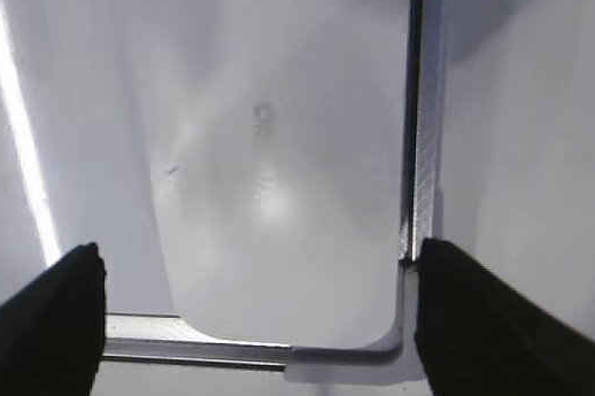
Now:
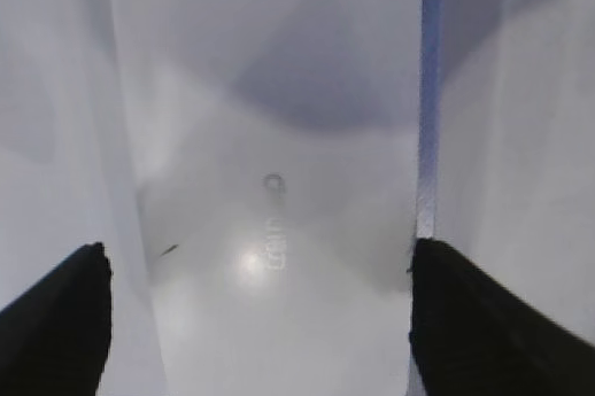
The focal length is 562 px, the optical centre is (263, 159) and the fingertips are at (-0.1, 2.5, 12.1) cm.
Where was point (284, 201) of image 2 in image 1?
[275, 133]
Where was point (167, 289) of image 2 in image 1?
[171, 208]
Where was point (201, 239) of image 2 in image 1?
[201, 165]
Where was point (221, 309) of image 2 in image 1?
[220, 232]
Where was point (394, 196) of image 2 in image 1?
[383, 138]
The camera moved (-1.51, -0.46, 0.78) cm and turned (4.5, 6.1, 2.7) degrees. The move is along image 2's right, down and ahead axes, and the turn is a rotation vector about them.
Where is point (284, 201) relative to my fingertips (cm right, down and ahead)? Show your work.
Match in image 1: (275, 133)
Lens distortion: small
Without the rotation = (275, 133) rotated by (-4.5, -6.1, -2.7) degrees = (215, 178)
Disparity in x = 215 - 284 = -69 px
Pixels from centre = 215 - 263 = -48 px
Depth = (focal length * move right - pixels from centre * move ahead) / disparity = (562 * (-1.51) - (-48) * 0.78) / (-69) = (-848.62 - (-37.44)) / (-69) = -811.18 / (-69) = 11.8 cm
Right of the camera = (x - centre x) * depth / focal length = (284 - 263) * 11.8 / 562 = 0.4 cm
Down from the camera = (y - centre y) * depth / focal length = (201 - 159) * 11.8 / 562 = 0.9 cm
From the fingertips = (right, down, depth) - fingertips = (0.4, 0.9, 11.8) - (-0.1, 2.5, 12.1) = (0.5, -1.6, -0.3) cm
Between the fingers? maybe
